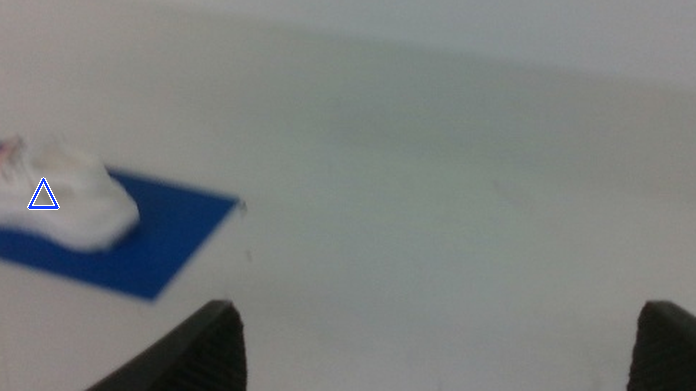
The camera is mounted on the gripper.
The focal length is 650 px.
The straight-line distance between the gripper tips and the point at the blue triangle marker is 358mm.
